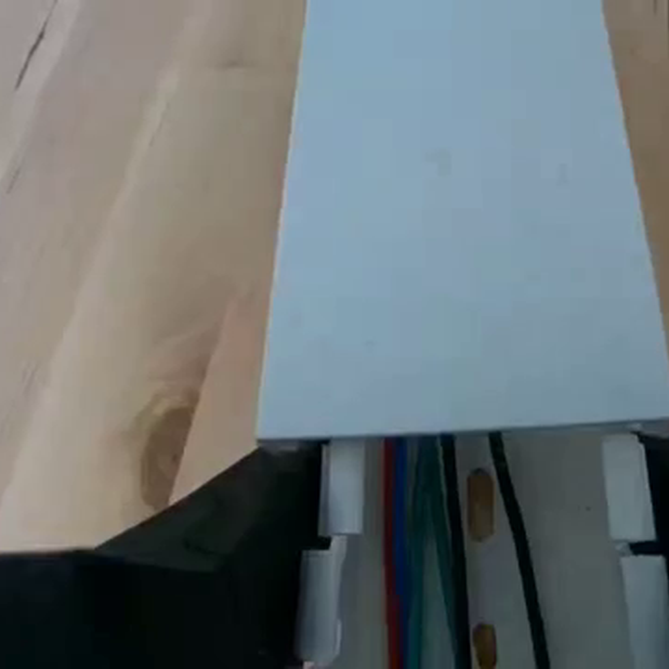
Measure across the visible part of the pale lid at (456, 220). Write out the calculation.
Physical size ≈ 5.5 cm
Endpoints: (281, 220), (640, 220)
Size in pixels = 640 − 281 = 359 px
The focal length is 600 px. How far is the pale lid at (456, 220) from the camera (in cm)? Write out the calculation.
Depth = focal length × physical size / size in pixels = 600 × 5.5 / 359 = 9.2 cm
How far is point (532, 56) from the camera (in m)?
0.103
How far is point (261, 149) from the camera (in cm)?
15.8
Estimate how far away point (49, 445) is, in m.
0.141
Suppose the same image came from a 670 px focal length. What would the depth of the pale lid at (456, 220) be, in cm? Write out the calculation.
Depth = focal length × physical size / size in pixels = 670 × 5.5 / 359 = 10.3 cm
